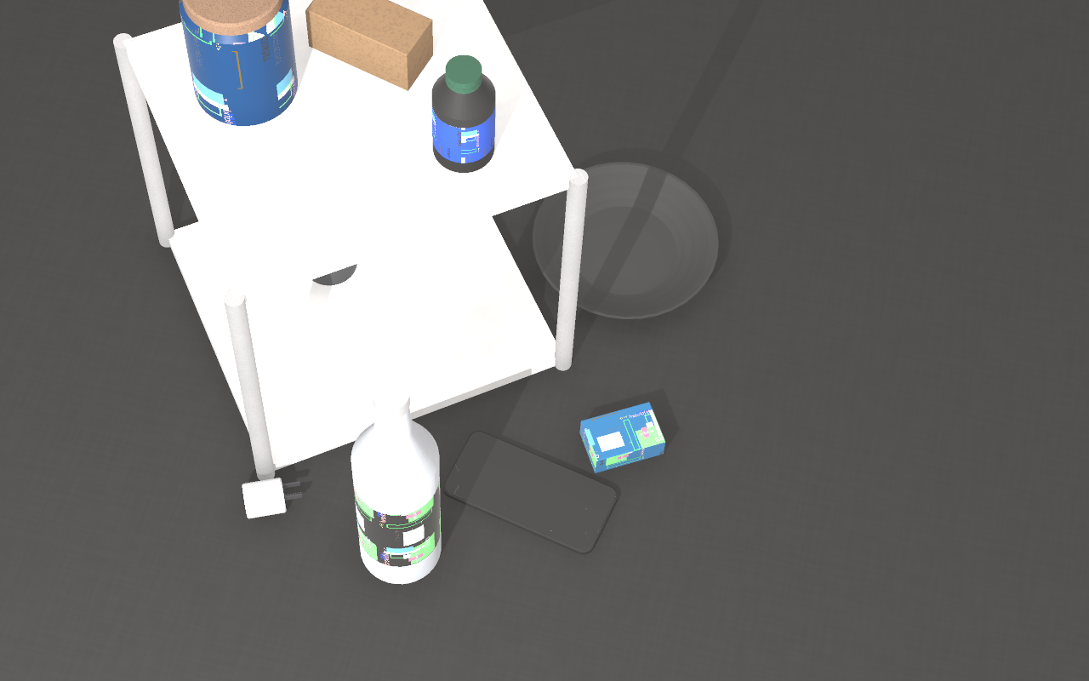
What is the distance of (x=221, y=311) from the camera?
2.085 m

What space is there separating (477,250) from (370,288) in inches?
4.57

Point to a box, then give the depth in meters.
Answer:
[373,37], 1.806 meters

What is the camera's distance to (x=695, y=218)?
7.069 ft

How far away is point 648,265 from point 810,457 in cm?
26.2

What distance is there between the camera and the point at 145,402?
2.048 m

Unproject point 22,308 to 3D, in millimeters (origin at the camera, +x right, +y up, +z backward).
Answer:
(-518, 32, -2096)

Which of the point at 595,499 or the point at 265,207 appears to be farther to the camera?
the point at 595,499

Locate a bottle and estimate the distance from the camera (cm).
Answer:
[463, 116], 173.4 cm

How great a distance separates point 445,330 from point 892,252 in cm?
46.8

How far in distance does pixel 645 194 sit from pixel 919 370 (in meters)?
0.333

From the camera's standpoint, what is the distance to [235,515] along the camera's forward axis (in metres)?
1.991

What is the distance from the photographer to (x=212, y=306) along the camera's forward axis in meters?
2.088

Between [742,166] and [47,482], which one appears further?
[742,166]

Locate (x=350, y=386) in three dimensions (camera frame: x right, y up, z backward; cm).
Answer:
(-18.8, -4.5, -204.8)

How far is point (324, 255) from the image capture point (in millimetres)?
1756

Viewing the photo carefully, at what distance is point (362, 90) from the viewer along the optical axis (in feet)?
6.042

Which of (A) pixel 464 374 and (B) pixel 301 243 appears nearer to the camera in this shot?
(B) pixel 301 243

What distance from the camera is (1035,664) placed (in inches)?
76.50
